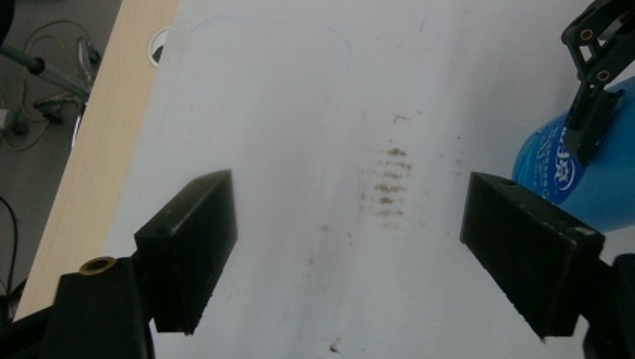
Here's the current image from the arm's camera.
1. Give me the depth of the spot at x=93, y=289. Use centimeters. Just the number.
6.0
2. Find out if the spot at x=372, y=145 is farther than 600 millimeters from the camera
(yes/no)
No
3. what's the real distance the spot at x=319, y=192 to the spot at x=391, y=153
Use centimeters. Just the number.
7.5
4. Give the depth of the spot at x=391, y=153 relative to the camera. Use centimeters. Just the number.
29.6
